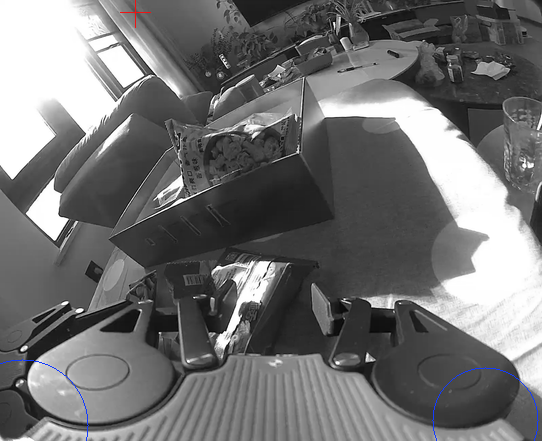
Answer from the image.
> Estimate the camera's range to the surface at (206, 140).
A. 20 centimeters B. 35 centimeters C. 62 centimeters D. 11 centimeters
A
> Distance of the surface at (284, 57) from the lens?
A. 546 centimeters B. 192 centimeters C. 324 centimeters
B
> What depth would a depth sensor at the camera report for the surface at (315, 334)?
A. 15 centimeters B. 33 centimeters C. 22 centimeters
A
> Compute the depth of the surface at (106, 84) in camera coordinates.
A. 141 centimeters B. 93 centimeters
A
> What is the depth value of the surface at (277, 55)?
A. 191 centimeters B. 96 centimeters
A
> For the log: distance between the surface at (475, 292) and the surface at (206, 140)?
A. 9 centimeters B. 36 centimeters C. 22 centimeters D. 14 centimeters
C
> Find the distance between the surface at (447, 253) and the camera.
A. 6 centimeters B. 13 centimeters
B
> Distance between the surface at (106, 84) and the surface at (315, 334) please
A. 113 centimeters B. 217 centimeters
B
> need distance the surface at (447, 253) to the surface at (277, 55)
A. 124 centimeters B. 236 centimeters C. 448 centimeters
B
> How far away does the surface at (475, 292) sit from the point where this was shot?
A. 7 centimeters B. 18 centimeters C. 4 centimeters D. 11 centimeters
D
